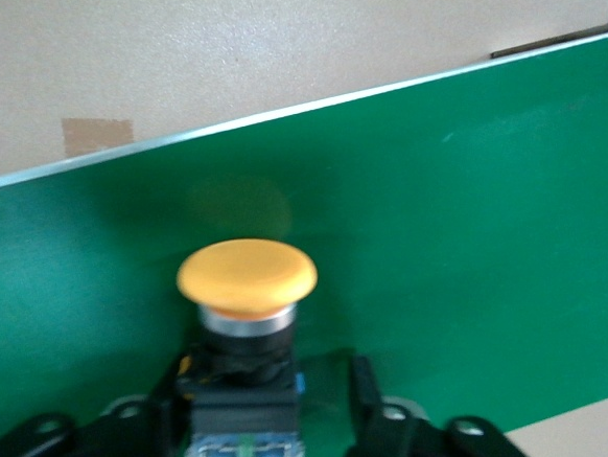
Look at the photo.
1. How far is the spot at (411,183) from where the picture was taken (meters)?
~0.134m
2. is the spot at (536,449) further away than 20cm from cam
yes
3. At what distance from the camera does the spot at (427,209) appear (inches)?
~5.4in
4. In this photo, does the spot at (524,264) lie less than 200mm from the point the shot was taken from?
yes
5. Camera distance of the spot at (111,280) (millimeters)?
~127mm
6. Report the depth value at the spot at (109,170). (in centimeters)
~11.8cm
